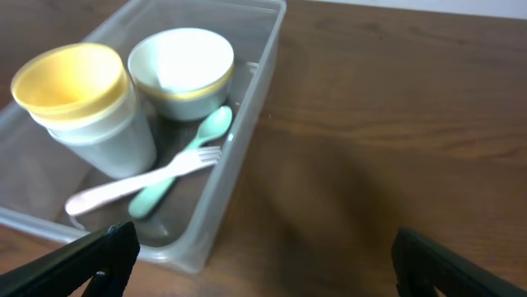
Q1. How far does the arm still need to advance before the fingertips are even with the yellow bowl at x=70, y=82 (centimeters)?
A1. 14.8 centimeters

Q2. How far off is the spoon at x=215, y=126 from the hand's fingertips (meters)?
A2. 0.232 meters

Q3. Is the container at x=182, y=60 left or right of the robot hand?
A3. left

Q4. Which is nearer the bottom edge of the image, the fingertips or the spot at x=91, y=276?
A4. the spot at x=91, y=276

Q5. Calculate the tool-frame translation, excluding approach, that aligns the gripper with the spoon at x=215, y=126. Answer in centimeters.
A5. 5.5 centimeters to the left; 3.7 centimeters down

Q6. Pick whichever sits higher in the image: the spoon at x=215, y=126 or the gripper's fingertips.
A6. the spoon at x=215, y=126

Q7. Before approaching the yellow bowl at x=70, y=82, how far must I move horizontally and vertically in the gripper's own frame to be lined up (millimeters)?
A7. 158 millimeters to the left; 29 millimeters up

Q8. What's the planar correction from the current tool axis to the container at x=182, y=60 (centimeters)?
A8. 10.1 centimeters to the left; 3.1 centimeters up

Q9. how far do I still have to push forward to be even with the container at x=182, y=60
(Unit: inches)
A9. 11.0 inches

